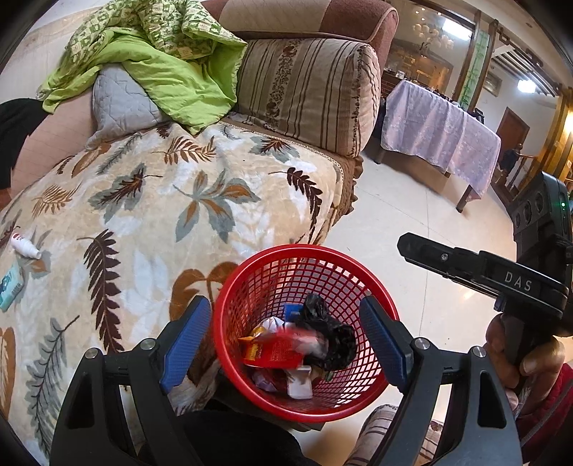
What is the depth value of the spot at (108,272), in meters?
0.203 meters.

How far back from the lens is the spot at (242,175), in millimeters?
382 millimeters.

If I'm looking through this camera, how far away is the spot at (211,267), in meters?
0.253 meters.

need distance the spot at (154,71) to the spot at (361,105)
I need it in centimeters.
61.7 centimeters.

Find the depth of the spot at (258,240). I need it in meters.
0.302 meters.

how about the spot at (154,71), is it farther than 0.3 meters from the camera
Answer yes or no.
Yes.

